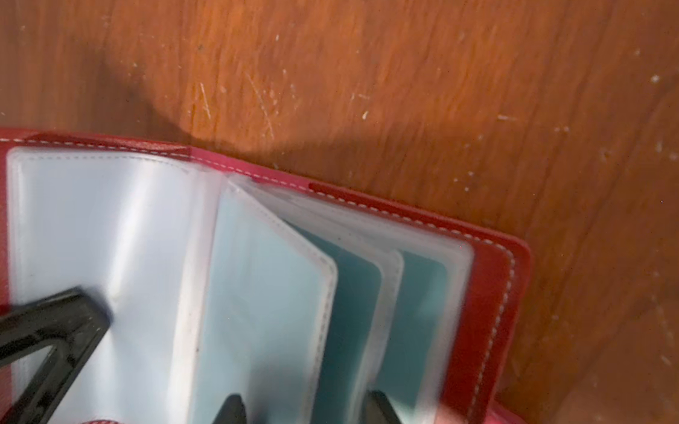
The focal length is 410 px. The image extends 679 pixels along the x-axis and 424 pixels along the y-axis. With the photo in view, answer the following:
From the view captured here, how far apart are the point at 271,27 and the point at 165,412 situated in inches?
4.87

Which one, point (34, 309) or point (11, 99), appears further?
point (11, 99)

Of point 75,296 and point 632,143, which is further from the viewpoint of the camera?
point 75,296

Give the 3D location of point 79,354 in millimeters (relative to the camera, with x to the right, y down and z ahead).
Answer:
(-85, 44, 129)

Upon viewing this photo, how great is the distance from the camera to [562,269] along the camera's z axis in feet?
0.340

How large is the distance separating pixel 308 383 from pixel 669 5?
0.104 meters

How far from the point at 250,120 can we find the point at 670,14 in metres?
0.101

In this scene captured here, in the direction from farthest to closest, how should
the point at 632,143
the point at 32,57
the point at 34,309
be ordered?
the point at 32,57 > the point at 34,309 > the point at 632,143

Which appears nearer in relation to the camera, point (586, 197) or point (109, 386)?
point (586, 197)

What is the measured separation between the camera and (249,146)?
12.0cm

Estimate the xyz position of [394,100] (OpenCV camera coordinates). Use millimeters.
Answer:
(14, -28, 107)

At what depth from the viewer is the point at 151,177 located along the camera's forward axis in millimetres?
119

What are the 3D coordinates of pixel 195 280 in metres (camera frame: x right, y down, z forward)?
(-0.045, 0.019, 0.123)

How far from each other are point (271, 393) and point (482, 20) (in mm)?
94

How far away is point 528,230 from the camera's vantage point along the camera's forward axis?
104 mm

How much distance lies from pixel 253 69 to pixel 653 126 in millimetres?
98

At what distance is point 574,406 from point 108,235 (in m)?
0.135

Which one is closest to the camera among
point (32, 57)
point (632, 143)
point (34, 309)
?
point (632, 143)

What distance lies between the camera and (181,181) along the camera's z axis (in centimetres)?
12.0

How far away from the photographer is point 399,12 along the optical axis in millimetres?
102

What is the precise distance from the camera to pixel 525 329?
0.109 metres

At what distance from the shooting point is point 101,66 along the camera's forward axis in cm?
13.0

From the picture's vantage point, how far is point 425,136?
0.348 ft
